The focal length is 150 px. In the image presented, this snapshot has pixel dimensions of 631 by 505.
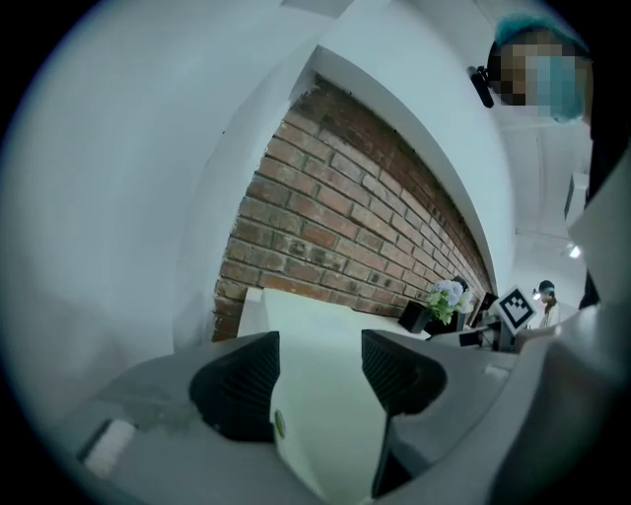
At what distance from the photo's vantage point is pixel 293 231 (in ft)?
1.32

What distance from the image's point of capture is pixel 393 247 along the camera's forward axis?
0.54 meters

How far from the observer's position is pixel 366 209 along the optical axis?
0.47m

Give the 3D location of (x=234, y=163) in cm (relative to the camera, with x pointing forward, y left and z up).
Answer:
(22.6, 15.3, 16.8)

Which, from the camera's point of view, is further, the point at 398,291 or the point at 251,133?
the point at 398,291

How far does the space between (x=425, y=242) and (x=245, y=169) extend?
74.8 cm

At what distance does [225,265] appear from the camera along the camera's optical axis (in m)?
0.36

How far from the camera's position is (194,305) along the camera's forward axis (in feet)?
0.89

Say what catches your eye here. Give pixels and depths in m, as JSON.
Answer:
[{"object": "folder", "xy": [315, 322], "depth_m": 0.259}]

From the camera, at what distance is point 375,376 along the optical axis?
0.237 feet

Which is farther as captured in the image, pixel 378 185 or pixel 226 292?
pixel 378 185

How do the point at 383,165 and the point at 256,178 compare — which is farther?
the point at 383,165

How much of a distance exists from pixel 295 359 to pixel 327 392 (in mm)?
55

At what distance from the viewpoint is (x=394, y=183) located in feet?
1.59

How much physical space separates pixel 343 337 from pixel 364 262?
31.0cm

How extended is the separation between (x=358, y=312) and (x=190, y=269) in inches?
21.44

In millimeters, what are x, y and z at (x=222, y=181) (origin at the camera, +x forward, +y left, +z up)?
(217, 166, 127)

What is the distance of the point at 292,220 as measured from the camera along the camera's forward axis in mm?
396
